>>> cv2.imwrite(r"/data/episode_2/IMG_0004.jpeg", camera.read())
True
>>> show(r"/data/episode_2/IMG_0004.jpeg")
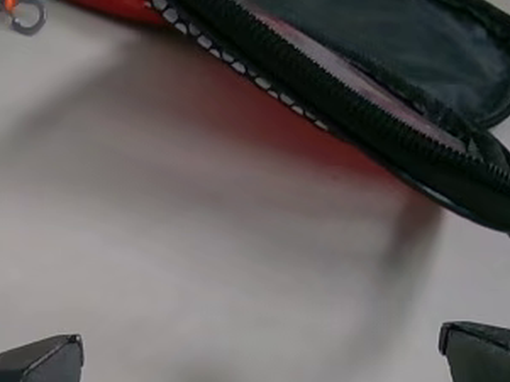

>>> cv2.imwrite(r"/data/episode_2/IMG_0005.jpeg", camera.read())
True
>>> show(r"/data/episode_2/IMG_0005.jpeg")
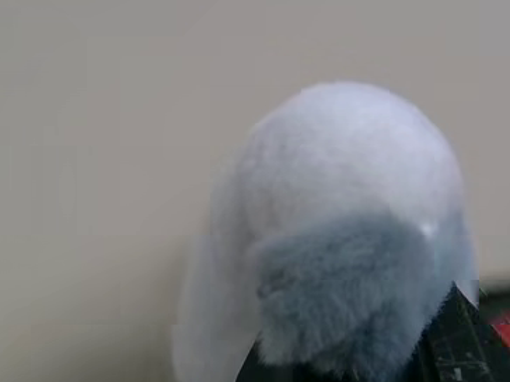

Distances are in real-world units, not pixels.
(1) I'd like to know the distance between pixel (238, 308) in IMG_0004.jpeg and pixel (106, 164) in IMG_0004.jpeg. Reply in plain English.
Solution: Looks like 58 millimeters.
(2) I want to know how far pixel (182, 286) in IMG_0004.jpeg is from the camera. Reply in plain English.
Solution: About 163 millimeters from the camera.
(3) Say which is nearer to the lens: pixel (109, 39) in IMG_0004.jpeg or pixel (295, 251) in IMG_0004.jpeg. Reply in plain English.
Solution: It's pixel (295, 251) in IMG_0004.jpeg.
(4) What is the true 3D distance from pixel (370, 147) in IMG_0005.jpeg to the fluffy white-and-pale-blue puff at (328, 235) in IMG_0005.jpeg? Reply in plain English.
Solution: Best guess: 15 millimeters.
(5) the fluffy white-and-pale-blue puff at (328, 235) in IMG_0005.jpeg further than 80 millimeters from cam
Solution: nope
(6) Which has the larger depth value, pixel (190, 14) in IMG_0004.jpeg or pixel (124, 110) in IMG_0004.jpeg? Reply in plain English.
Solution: Farther: pixel (124, 110) in IMG_0004.jpeg
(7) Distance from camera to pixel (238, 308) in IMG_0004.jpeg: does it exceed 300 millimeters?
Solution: nope
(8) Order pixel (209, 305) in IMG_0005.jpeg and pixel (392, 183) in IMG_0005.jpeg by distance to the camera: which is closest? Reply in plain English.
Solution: It looks like pixel (392, 183) in IMG_0005.jpeg is nearer.
